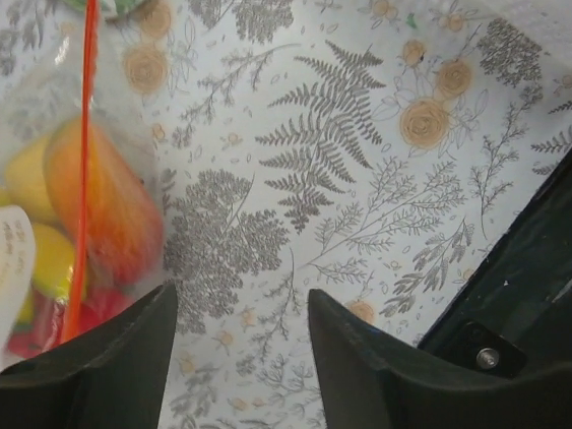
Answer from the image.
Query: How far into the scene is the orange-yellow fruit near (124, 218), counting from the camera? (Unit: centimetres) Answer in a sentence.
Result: By my estimate, the orange-yellow fruit near (124, 218) is 26 cm from the camera.
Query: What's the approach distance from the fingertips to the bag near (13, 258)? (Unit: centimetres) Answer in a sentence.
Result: The remaining forward travel before the fingers are even with the bag near (13, 258) is 5 cm.
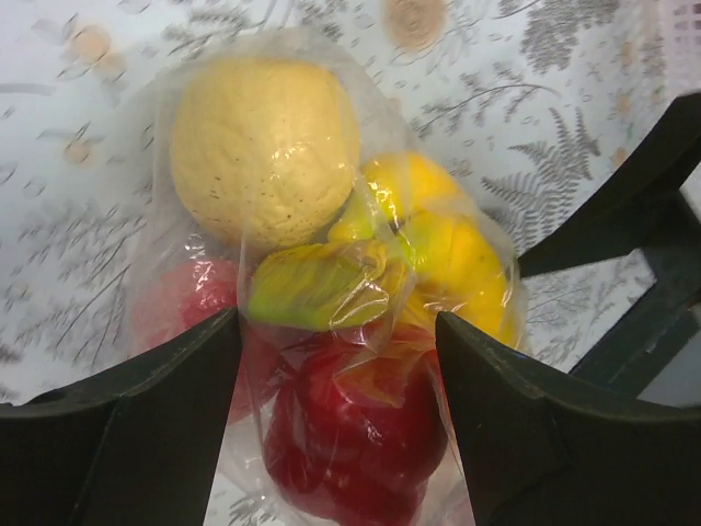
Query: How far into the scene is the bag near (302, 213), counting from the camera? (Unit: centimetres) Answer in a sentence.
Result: By my estimate, the bag near (302, 213) is 15 cm from the camera.
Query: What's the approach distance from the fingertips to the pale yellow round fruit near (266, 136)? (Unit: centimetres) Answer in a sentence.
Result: The remaining forward travel before the fingers are even with the pale yellow round fruit near (266, 136) is 4 cm.
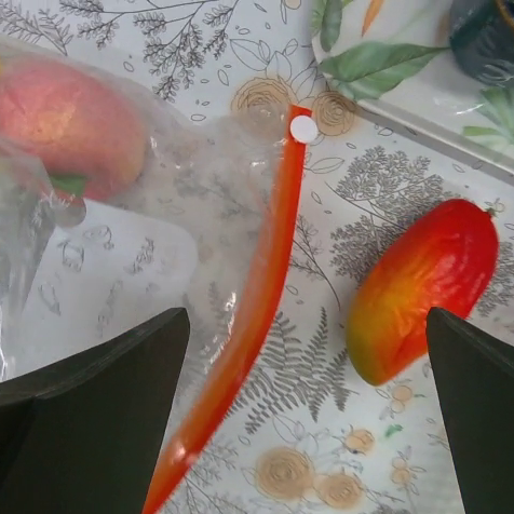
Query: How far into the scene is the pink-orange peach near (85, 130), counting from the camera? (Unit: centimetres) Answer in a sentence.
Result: By my estimate, the pink-orange peach near (85, 130) is 21 cm from the camera.
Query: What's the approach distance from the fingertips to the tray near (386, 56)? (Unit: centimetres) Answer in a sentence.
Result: The remaining forward travel before the fingers are even with the tray near (386, 56) is 17 cm.
